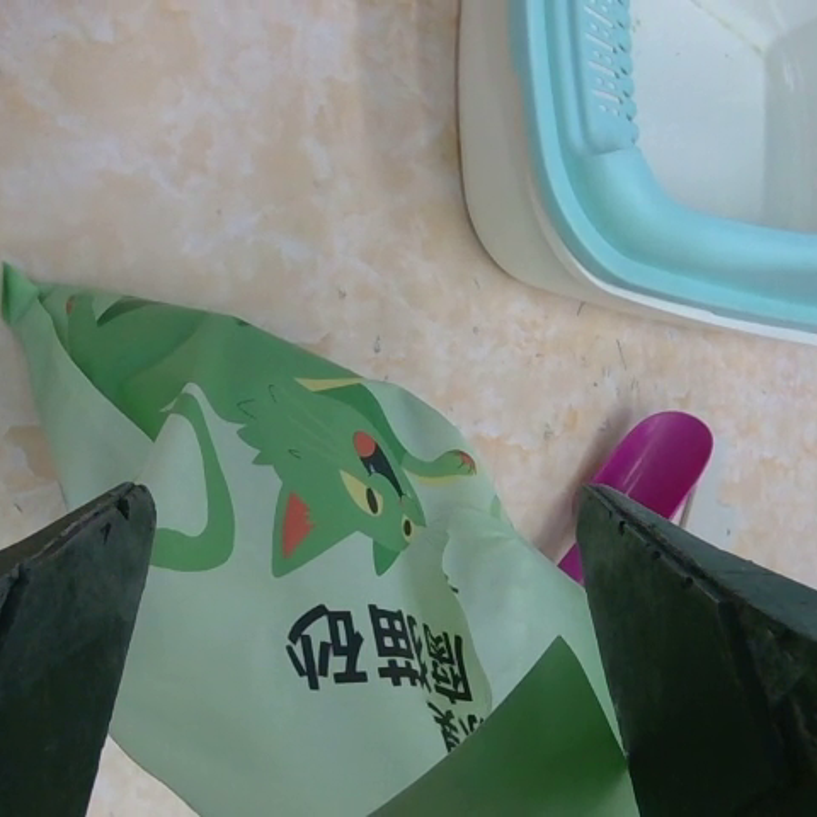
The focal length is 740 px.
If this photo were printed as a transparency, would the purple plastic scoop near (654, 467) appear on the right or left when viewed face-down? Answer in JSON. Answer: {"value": "left"}
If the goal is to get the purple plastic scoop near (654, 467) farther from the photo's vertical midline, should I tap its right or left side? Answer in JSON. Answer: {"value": "left"}
